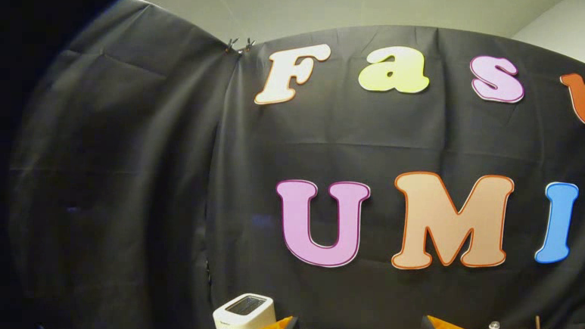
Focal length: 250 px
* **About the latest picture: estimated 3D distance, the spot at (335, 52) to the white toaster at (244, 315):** 1012 millimetres
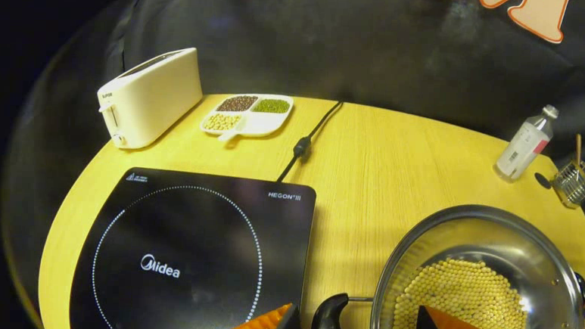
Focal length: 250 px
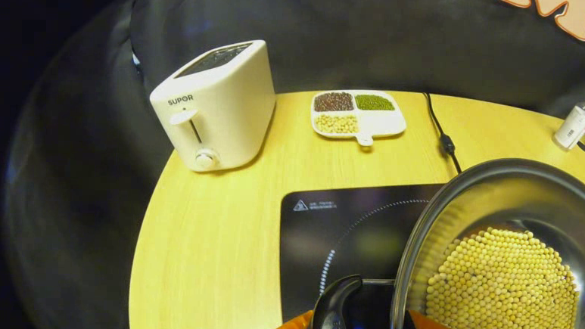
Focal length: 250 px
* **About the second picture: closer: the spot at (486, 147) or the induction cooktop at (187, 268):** the induction cooktop at (187, 268)
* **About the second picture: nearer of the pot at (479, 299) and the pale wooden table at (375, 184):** the pot
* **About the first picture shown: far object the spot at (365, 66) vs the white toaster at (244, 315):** the spot at (365, 66)
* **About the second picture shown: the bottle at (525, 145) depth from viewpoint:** 259 millimetres
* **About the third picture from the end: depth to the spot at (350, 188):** 640 millimetres
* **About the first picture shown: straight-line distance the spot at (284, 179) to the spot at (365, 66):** 499 millimetres
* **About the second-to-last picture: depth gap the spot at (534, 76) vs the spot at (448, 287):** 110 millimetres
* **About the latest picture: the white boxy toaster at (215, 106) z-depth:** 262 millimetres
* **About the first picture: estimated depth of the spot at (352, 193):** 634 millimetres
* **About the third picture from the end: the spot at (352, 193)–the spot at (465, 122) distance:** 403 millimetres
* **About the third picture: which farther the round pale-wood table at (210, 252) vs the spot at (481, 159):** the spot at (481, 159)
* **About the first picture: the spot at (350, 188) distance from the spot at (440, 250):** 316 millimetres
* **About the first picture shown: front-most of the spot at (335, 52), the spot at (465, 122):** the spot at (465, 122)
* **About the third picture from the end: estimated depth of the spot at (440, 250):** 503 millimetres
